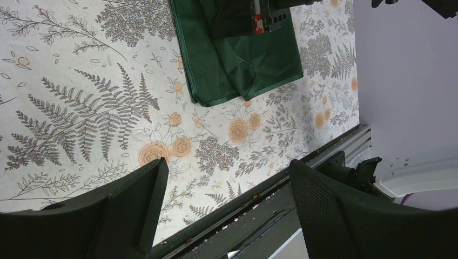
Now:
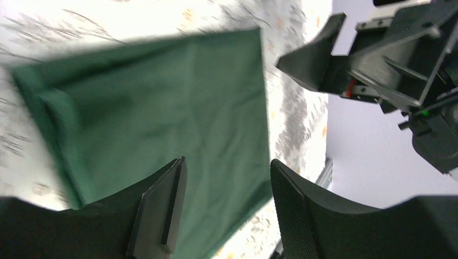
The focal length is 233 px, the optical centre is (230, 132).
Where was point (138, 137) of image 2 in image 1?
out of view
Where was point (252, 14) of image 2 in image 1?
out of view
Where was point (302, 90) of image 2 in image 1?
[323, 25]
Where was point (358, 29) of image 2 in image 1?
out of view
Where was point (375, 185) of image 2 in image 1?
[418, 145]
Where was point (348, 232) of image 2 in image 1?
on the gripper
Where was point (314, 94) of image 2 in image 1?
[337, 38]
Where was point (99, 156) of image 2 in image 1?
out of view
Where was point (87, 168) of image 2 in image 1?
out of view
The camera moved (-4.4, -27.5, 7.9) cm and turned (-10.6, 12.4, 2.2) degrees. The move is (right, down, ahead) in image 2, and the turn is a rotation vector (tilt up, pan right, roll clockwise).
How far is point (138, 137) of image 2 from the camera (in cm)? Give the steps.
In image 1: out of view, so can't triangulate
Depth ≈ 17.9 cm
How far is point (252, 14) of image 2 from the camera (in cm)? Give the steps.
In image 1: out of view, so can't triangulate
Depth ≈ 27.7 cm
